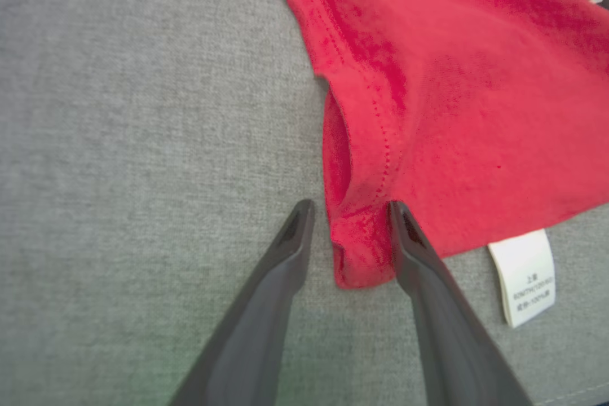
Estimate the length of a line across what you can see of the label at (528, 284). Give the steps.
Real span ≈ 3.3 cm
Edges: (516, 237), (536, 316)
Apparent span = √((536 - 516)² + (316 - 237)²) = 81 px
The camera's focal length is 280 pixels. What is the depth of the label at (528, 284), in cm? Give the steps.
Depth = focal length · real span / apparent span = 280 · 3.3 / 81 = 11.4 cm
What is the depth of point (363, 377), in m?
0.091
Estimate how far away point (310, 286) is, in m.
0.092
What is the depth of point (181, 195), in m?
0.086
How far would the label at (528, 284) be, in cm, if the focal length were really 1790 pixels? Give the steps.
Depth = focal length · real span / apparent span = 1790 · 3.3 / 81 = 72.9 cm
